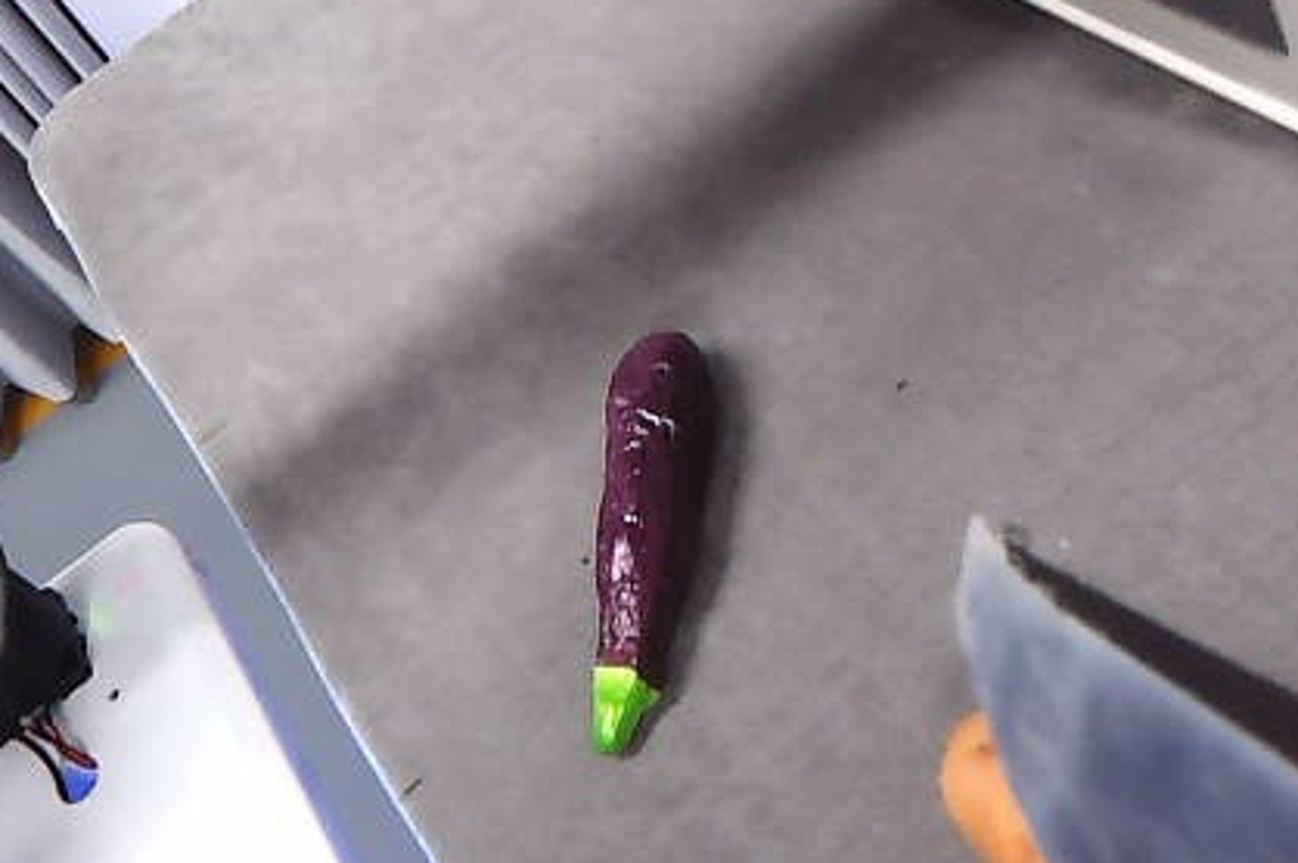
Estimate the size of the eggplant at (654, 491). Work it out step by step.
Real size ≈ 15.9 cm
Endpoints: (634, 742), (668, 334)
Size in the image = √((668 - 634)² + (742 - 334)²) = 409 px
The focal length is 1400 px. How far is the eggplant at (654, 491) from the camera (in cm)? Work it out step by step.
Distance = focal length × real size / size in the image = 1400 × 15.9 / 409 = 54.4 cm
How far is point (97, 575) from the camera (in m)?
0.662
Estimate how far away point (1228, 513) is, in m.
0.477
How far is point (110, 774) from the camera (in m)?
0.592
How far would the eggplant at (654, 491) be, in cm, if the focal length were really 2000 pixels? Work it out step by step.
Distance = focal length × real size / size in the image = 2000 × 15.9 / 409 = 77.8 cm
